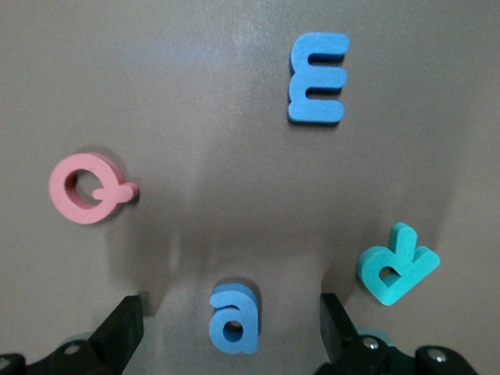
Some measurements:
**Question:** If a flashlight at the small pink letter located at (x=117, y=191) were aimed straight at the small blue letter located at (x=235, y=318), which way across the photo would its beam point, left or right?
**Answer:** right

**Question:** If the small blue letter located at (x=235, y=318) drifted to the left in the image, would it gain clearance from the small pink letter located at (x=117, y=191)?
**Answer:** no

